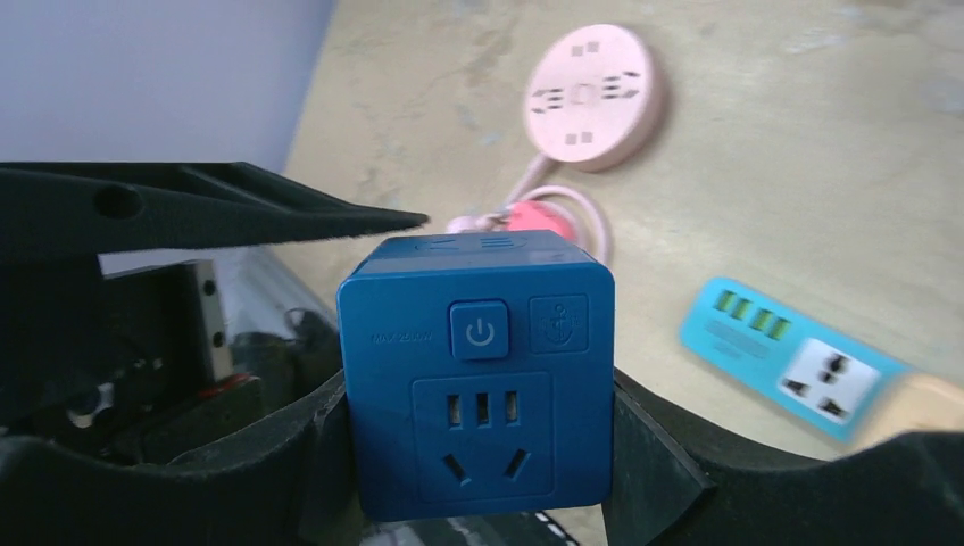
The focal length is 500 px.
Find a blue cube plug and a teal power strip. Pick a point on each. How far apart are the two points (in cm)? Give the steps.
Blue cube plug: at (476, 312), depth ≈ 10.1 cm
Teal power strip: at (808, 366), depth ≈ 26.1 cm
Offset across the image ≈ 17.7 cm
Depth offset = 26.1 - 10.1 = 16.0 cm
Straight-line distance = √(offset across the image² + depth offset²) = √(17.7² + 16.0²) = 23.9 cm
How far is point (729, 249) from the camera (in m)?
0.317
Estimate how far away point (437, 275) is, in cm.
10.1
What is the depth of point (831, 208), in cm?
28.3
